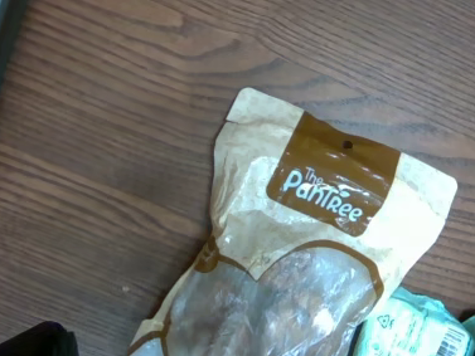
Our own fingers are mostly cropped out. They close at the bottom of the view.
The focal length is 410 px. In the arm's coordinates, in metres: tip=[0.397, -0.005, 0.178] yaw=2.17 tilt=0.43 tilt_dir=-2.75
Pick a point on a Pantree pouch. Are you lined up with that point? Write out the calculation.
Pantree pouch: pixel (328, 205)
Spot straight below the gripper: (244, 250)
Error right in the image ~ 0.051 m
Error up in the image ~ 0.027 m
Image right, in the arm's axes = (cos(yaw), sin(yaw)) = (cos(2.17), sin(2.17)) = (-0.564, 0.826)
Image up, in the arm's axes = (-sin(yaw), cos(yaw)) = (-0.826, -0.564)
Move = error right * image right + error up * image up = 0.051 * (-0.564, 0.826) + 0.027 * (-0.826, -0.564) = (-0.051, 0.027) m
Goal = tip + move = (0.397, -0.005) + (-0.051, 0.027) = (0.346, 0.022) m
Distance to move = sqrt((-0.051)**2 + 0.027**2) = 0.058 m
Lined up (within 0.02 m)? 0.058 >= 0.02, so no
